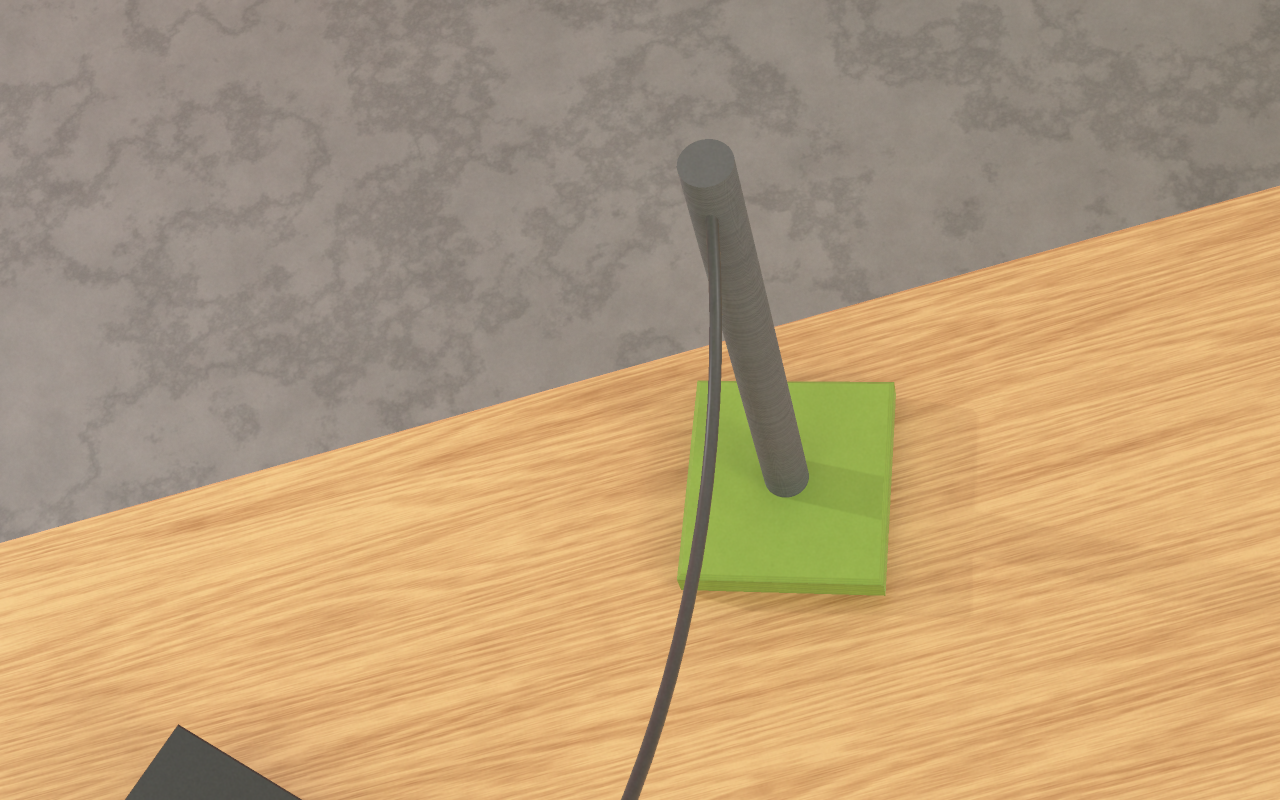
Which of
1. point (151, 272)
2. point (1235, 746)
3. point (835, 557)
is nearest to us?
point (1235, 746)

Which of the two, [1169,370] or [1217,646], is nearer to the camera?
[1217,646]

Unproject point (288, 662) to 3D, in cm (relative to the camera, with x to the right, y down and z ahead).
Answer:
(-15.1, 11.3, 87.7)

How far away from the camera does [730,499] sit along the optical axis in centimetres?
86.0

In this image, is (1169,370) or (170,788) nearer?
(170,788)

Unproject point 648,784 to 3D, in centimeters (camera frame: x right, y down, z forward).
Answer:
(0.3, 15.5, 82.3)

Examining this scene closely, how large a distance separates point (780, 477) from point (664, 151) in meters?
1.12

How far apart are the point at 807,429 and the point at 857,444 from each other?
0.074ft

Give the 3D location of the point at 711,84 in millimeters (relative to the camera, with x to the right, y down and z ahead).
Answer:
(68, -302, 1958)

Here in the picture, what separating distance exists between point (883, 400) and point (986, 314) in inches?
2.66

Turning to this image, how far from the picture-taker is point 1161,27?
1.90m

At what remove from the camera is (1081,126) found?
1.86 metres

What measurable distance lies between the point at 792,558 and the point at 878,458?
57 mm

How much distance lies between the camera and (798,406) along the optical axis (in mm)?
875

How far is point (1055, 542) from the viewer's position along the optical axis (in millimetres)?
842

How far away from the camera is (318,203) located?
1.97 m

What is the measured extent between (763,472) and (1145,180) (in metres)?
1.08

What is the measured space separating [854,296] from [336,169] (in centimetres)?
53.2

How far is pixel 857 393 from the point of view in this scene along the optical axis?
0.87 m

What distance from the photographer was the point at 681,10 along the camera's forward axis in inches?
79.00

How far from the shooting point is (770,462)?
2.719 ft

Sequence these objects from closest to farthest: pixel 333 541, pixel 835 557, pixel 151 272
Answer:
pixel 835 557
pixel 333 541
pixel 151 272
